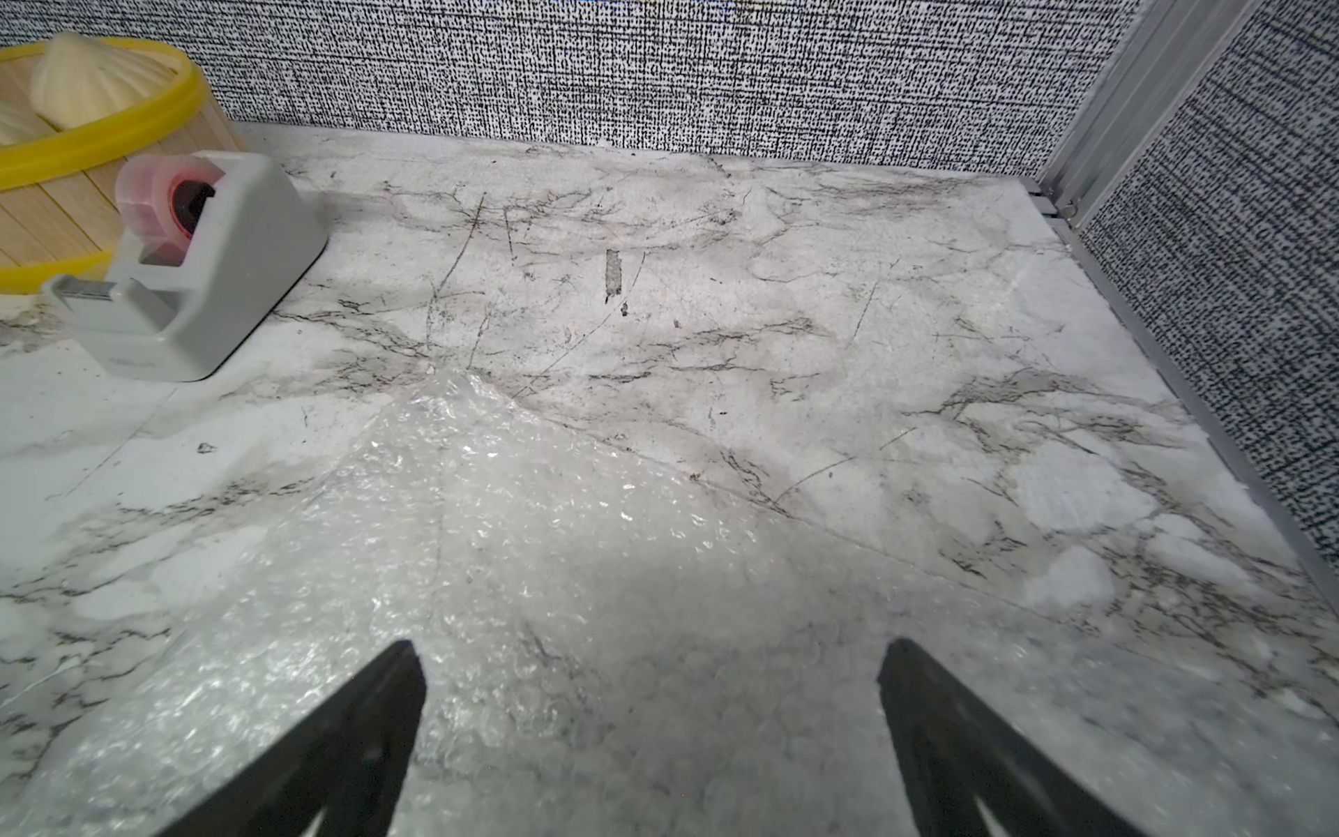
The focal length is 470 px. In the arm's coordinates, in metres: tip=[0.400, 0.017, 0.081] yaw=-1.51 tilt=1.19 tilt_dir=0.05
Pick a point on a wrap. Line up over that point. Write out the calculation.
Wrap: pixel (542, 552)
Spot straight below the gripper: (649, 734)
Offset right in the image ~ -0.042 m
Offset up in the image ~ 0.054 m
Image right, in the arm's axes = (cos(yaw), sin(yaw)) = (cos(-1.51), sin(-1.51)) = (0.061, -0.998)
Image up, in the arm's axes = (-sin(yaw), cos(yaw)) = (0.998, 0.061)
Move = offset right * image right + offset up * image up = -0.042 * (0.061, -0.998) + 0.054 * (0.998, 0.061) = (0.051, 0.045) m
Goal = tip + move = (0.400, 0.017) + (0.051, 0.045) = (0.451, 0.062) m
Distance to move = sqrt(0.051**2 + 0.045**2) = 0.068 m
Already lined up (within 0.02 m)? 0.068 >= 0.02, so no
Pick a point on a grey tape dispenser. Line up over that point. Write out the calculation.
Grey tape dispenser: pixel (209, 277)
Spot straight below the gripper: (649, 734)
Offset right in the image ~ -0.207 m
Offset up in the image ~ 0.157 m
Image right, in the arm's axes = (cos(yaw), sin(yaw)) = (cos(-1.51), sin(-1.51)) = (0.061, -0.998)
Image up, in the arm's axes = (-sin(yaw), cos(yaw)) = (0.998, 0.061)
Move = offset right * image right + offset up * image up = -0.207 * (0.061, -0.998) + 0.157 * (0.998, 0.061) = (0.144, 0.216) m
Goal = tip + move = (0.400, 0.017) + (0.144, 0.216) = (0.544, 0.233) m
Distance to move = sqrt(0.144**2 + 0.216**2) = 0.260 m
Already lined up (within 0.02 m)? 0.260 >= 0.02, so no
